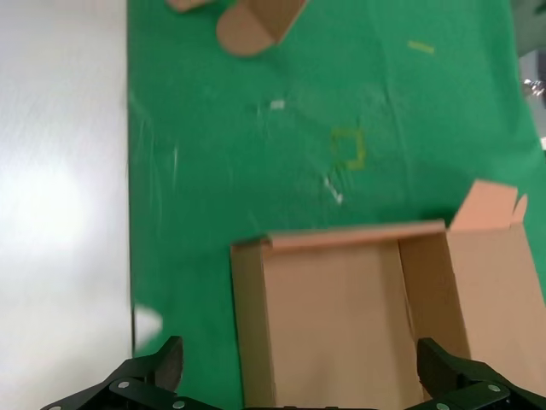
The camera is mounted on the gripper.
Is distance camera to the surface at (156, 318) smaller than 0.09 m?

No

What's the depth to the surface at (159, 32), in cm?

25.0 cm from the camera.

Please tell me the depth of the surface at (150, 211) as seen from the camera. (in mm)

Looks like 222 mm.

